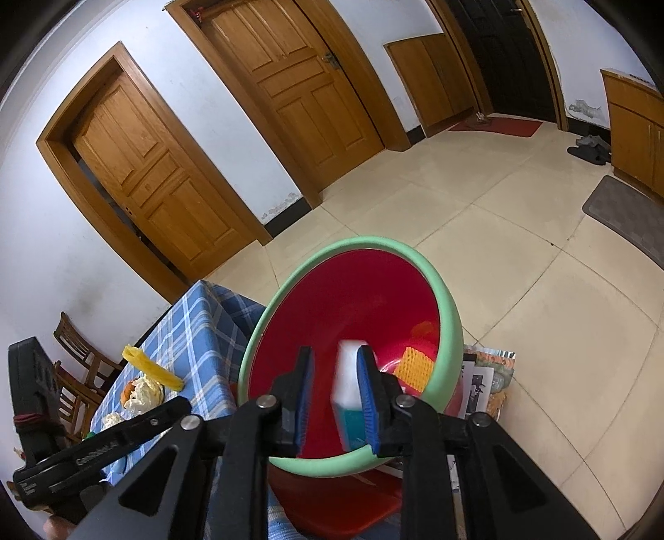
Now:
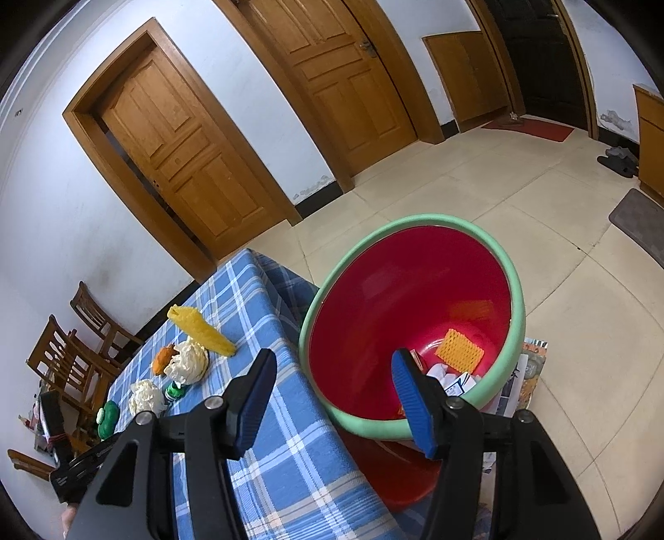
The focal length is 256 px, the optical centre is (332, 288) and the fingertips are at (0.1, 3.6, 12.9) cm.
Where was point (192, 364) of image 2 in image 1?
[147, 399]
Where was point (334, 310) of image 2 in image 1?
[276, 342]
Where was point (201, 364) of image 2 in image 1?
[156, 399]
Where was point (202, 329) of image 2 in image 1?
[149, 367]
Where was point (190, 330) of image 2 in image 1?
[141, 368]
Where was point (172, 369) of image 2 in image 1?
[130, 404]
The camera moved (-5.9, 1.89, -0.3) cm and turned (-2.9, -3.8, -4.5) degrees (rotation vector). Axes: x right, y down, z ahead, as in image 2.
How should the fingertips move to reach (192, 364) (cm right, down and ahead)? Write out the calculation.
Match in image 1: (147, 399)
Lens distortion: too large to triangulate
Depth ≈ 25.1 cm
Right of the camera ≈ -16.0 cm
Down from the camera ≈ 8.7 cm
Offset = (right, down, depth) - fingertips = (-16.0, 8.7, 25.1) - (0.1, 3.6, 12.9) = (-16.1, 5.1, 12.2) cm
Between the fingers? no
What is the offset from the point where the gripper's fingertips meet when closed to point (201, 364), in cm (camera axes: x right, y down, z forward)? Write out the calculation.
Match in image 1: (156, 399)
Lens distortion: too large to triangulate
Depth ≈ 26.3 cm
Right of the camera ≈ -15.5 cm
Down from the camera ≈ 9.0 cm
Offset = (right, down, depth) - fingertips = (-15.5, 9.0, 26.3) - (0.1, 3.6, 12.9) = (-15.6, 5.4, 13.4) cm
Between the fingers? no
